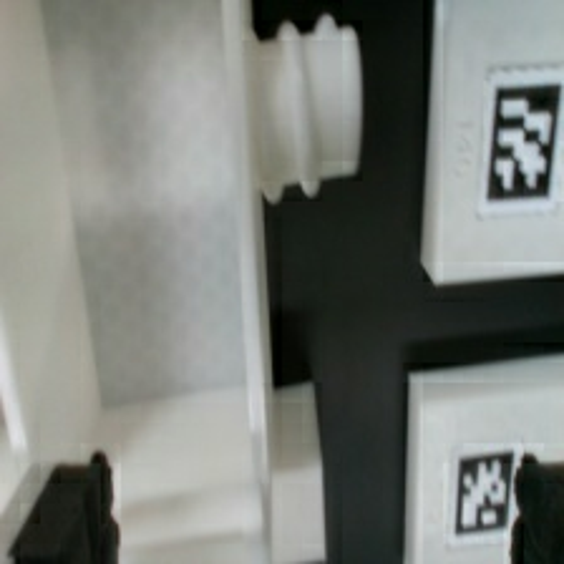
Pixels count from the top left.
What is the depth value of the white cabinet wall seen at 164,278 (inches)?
5.3 in

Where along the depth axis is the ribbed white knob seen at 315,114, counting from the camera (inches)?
3.5 in

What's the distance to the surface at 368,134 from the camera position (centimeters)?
13.0 cm

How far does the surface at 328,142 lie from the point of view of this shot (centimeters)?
9.0 cm

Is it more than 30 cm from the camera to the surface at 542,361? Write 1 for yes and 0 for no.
0

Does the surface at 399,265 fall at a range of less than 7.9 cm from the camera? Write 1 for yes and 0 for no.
0

